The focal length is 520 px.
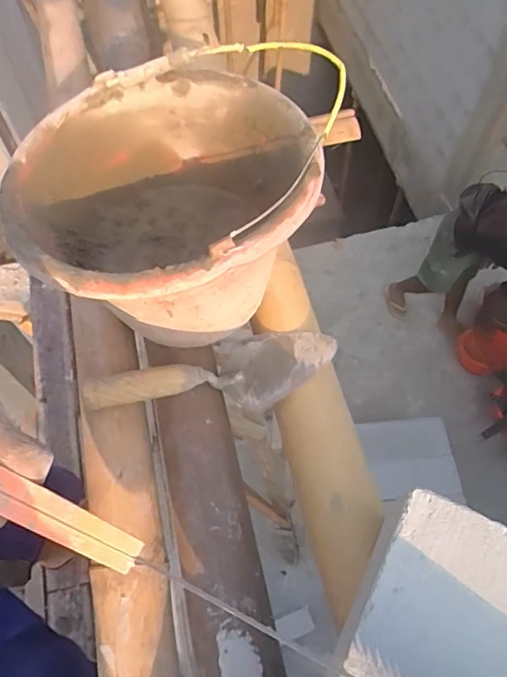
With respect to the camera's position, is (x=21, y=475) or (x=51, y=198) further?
(x=51, y=198)

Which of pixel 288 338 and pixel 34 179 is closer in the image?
pixel 34 179

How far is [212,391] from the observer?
595 mm

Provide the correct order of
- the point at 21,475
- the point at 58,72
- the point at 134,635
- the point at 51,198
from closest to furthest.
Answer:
1. the point at 21,475
2. the point at 134,635
3. the point at 51,198
4. the point at 58,72

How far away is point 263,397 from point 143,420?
5.35 inches

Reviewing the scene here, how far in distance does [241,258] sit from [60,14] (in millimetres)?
758

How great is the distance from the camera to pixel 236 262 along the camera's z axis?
42.0 centimetres

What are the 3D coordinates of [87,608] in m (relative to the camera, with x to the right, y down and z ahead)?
(-0.344, 0.559, 1.065)

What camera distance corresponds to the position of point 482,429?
2695 mm

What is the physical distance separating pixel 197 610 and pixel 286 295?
361 millimetres

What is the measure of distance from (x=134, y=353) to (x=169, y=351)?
4.1 cm

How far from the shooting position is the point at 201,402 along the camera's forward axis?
0.583 meters

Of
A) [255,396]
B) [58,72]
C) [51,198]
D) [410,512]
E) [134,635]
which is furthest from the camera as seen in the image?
[58,72]

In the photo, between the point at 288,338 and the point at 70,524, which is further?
the point at 288,338

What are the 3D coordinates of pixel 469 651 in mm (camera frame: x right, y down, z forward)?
(158, 229, 374)

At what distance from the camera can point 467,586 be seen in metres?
0.392

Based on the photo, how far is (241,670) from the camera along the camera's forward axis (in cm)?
45.5

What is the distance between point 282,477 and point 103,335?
53.61 inches

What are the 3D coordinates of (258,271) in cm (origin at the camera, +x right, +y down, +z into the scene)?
(0.5, -6.6, 51.1)

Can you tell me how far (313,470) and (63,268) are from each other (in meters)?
0.313

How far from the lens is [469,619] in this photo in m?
0.383

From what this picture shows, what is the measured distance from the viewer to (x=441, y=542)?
407 mm

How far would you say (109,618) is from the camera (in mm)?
477
